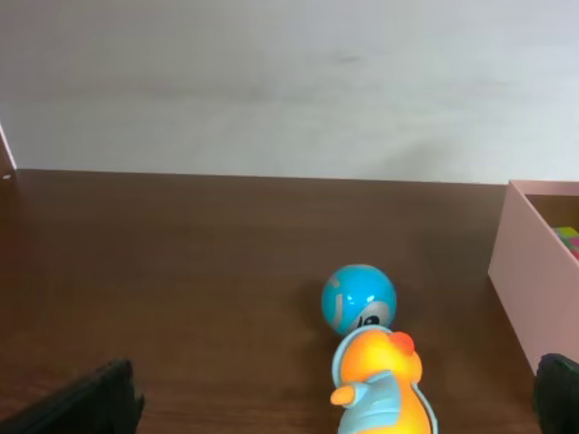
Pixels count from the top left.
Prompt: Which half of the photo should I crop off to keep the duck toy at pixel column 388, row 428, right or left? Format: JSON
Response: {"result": "left"}

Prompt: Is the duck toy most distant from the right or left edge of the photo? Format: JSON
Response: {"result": "left"}

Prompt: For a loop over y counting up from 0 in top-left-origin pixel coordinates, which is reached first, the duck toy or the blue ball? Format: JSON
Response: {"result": "the blue ball"}

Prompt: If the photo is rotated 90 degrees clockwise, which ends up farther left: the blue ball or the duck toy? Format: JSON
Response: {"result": "the duck toy"}

